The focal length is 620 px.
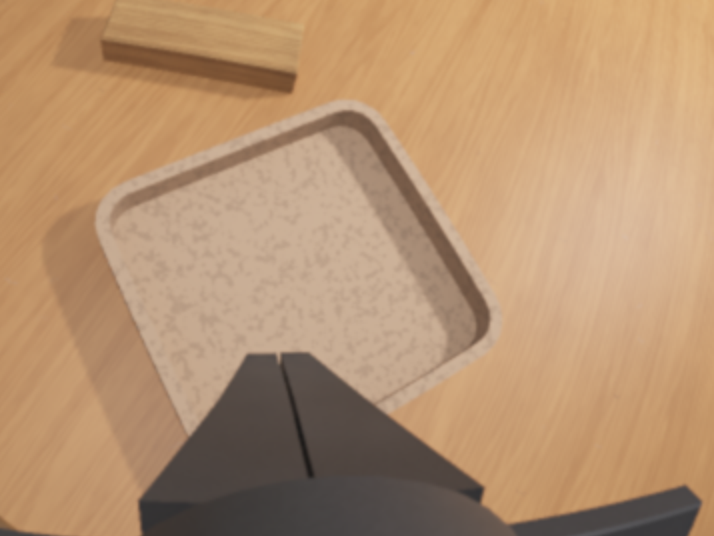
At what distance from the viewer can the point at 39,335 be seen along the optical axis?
9.45 inches

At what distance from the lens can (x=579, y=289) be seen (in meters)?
0.319

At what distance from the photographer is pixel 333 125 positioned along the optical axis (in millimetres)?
306

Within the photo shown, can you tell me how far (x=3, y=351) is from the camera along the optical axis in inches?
9.18

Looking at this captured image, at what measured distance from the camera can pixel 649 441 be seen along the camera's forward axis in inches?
11.88

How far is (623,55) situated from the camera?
1.300 ft

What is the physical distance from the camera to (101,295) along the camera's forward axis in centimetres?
25.4

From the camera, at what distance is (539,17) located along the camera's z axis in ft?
1.265
